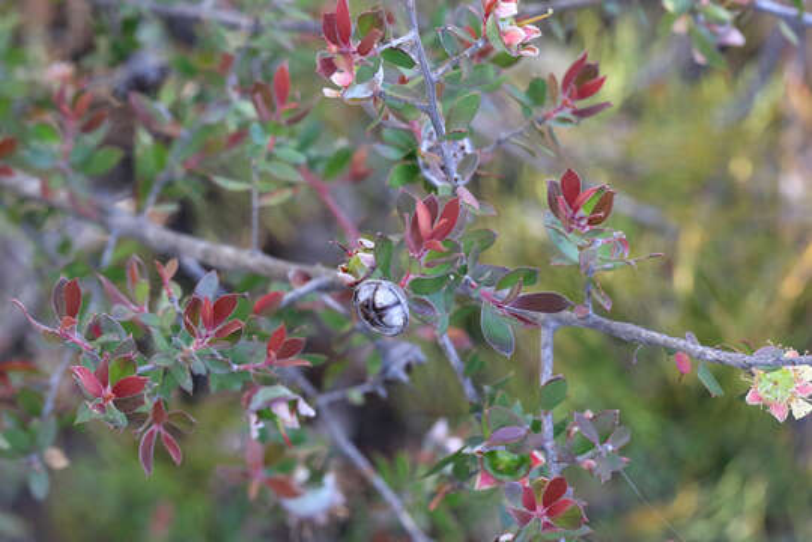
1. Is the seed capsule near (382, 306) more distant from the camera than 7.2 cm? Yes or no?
Yes.
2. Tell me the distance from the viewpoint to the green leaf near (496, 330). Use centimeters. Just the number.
17
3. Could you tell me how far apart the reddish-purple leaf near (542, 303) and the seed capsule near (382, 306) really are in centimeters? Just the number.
3
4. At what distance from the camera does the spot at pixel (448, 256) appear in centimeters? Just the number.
17
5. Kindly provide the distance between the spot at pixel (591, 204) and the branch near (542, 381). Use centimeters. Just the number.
3
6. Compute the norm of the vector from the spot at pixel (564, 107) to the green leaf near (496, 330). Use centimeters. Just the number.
5
